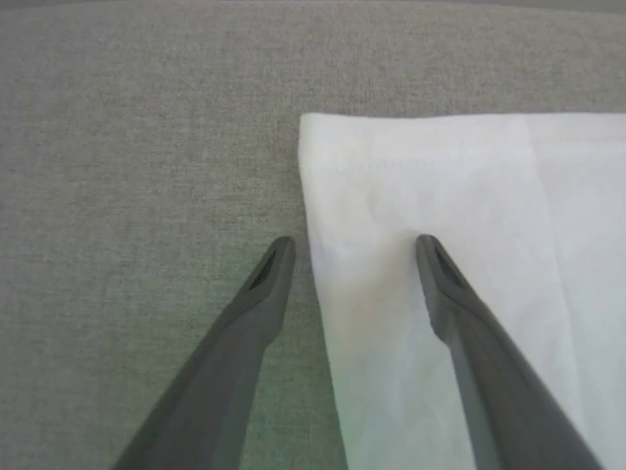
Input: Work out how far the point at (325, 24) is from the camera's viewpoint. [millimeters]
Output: ~134 millimeters
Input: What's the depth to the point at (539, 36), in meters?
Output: ~0.130 meters
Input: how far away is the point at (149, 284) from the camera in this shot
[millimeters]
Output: ~125 millimeters
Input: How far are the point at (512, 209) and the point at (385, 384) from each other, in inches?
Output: ~3.5 inches
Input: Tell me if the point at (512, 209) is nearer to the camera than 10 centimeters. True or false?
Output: false
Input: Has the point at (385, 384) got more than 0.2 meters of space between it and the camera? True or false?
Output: false
